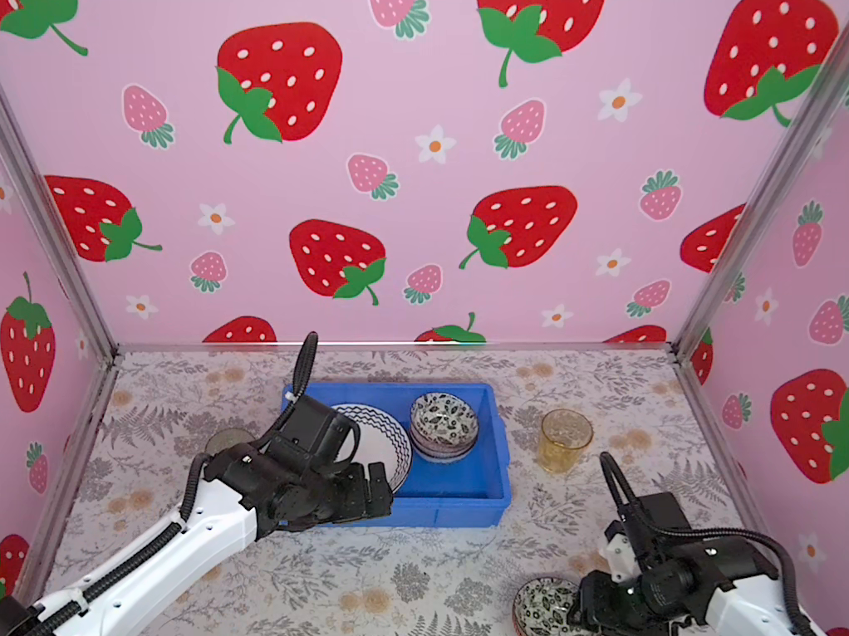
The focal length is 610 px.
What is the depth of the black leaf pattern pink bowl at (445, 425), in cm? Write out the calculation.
Real size ~ 11.8 cm
Edges: (410, 425), (480, 425)
Apparent size = 480 - 410 = 70 px
Distance from the camera = focal length * real size / apparent size = 610 * 11.8 / 70 = 102.8 cm
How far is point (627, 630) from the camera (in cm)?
71.4
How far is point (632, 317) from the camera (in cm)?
123.5
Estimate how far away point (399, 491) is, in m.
0.982
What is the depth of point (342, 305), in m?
1.199
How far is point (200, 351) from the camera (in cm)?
125.0
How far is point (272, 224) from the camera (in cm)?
107.1
